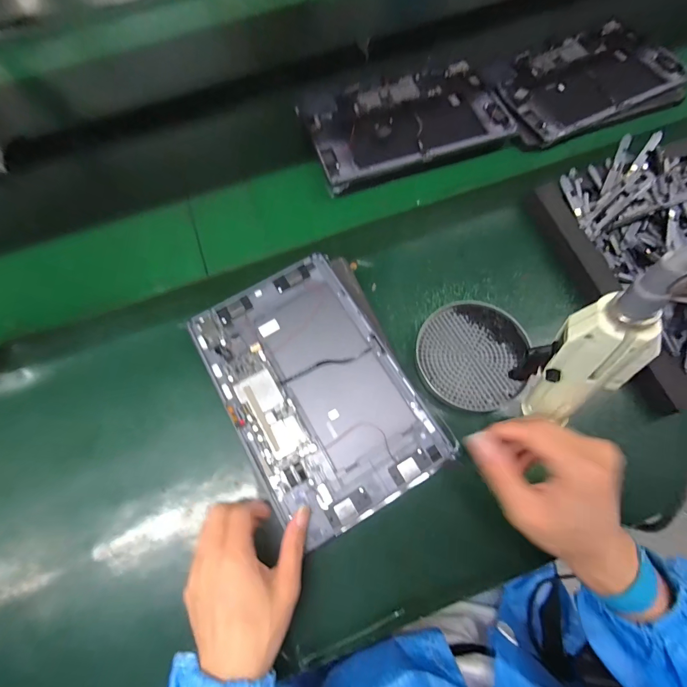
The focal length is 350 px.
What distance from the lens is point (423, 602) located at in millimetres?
311

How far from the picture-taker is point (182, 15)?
0.744 m

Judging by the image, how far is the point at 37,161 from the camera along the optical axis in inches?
21.09

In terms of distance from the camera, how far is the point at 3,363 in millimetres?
381

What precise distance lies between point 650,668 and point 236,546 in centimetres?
30.1

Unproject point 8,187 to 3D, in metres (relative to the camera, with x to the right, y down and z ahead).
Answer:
(-0.499, -0.232, 0.529)

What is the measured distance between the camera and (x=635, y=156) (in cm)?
41.3

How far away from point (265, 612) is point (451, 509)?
17.6 cm

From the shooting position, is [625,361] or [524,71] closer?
[625,361]

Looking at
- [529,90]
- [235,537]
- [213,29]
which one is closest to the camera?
[235,537]

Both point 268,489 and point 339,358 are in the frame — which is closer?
point 268,489

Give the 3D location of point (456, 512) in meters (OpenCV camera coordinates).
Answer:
(0.104, 0.155, 0.326)

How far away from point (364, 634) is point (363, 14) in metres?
1.103

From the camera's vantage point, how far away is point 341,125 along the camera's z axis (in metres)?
0.477

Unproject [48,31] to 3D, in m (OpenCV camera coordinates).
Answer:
(-0.553, -0.584, 0.664)

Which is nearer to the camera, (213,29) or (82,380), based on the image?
(82,380)

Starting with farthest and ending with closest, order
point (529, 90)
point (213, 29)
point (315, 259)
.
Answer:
1. point (213, 29)
2. point (529, 90)
3. point (315, 259)

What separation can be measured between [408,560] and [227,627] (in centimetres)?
15.6

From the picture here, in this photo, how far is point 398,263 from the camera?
415 millimetres

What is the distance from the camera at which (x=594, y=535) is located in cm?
23.1

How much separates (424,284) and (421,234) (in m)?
0.063

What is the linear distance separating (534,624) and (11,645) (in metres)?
0.530

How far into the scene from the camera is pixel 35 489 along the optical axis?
356mm
